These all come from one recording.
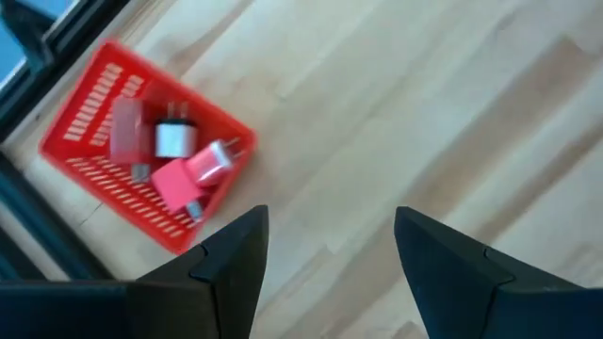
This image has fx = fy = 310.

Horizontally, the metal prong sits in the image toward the left.
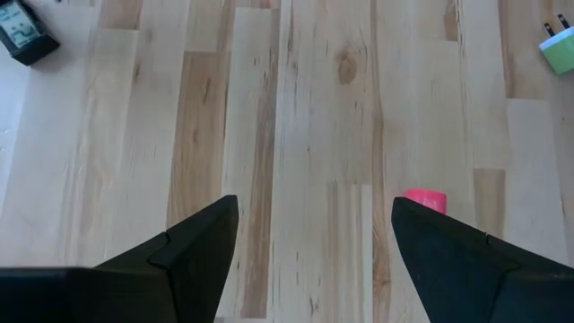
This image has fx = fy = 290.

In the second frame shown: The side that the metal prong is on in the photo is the right.
